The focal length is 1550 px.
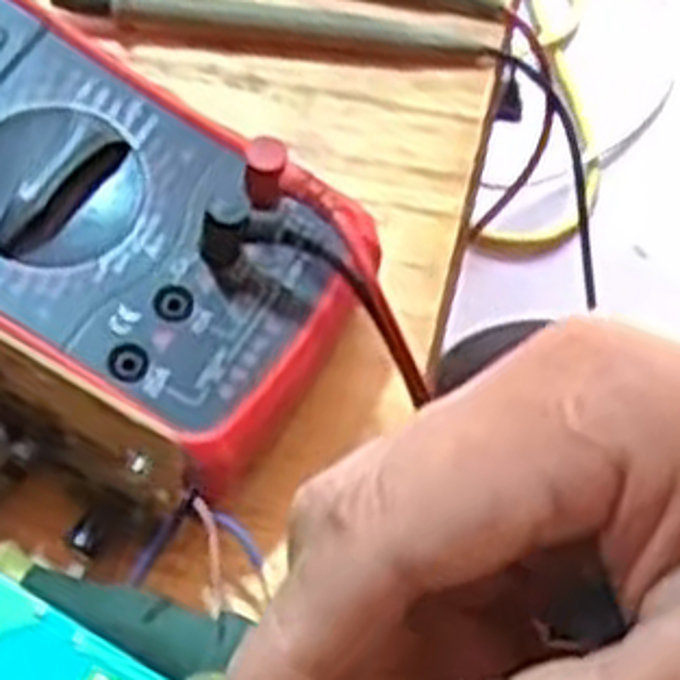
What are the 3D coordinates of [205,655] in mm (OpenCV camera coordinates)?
(-30, 71, 352)

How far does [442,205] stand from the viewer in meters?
0.436

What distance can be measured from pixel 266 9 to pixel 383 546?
0.844ft

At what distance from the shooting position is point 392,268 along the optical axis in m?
0.426

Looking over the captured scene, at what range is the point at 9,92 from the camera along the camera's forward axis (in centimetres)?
39.2

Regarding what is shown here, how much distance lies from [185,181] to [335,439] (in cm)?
7.7

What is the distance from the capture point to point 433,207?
0.436 m

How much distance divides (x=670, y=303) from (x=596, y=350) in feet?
2.816

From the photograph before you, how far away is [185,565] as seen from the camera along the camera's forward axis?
0.386m

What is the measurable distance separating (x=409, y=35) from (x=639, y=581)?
0.255 m

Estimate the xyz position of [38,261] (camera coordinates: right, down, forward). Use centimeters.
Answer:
(-7.3, -1.9, 37.5)

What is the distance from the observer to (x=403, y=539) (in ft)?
0.773

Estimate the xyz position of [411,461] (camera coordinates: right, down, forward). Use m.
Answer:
(0.011, 0.019, 0.241)

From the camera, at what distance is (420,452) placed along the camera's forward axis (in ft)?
0.791

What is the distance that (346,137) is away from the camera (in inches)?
17.53

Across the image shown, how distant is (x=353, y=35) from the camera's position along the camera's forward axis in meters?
0.456
